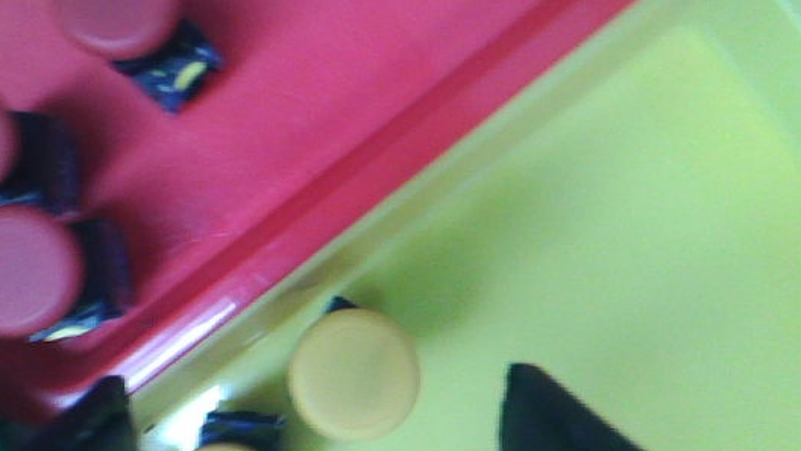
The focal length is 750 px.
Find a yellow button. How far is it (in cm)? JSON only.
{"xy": [354, 371], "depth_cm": 21.7}
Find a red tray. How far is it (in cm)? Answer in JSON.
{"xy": [376, 12], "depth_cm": 29.7}
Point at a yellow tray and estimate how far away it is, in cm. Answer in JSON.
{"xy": [607, 237], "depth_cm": 29.1}
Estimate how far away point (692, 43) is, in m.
0.30
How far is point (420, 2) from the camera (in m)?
0.30
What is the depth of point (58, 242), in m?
0.21
